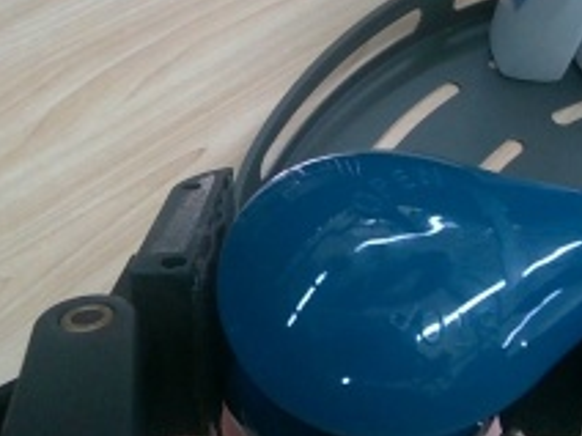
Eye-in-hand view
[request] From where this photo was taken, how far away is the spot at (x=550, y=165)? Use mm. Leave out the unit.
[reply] 248
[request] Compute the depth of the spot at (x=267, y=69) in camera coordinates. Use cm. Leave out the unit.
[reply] 27.9
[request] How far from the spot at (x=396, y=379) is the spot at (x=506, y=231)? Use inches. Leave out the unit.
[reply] 0.9
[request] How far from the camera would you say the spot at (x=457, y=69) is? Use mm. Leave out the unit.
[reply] 277
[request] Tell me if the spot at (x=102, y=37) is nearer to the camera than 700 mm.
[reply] Yes
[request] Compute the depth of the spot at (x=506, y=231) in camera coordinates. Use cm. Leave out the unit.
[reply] 7.6
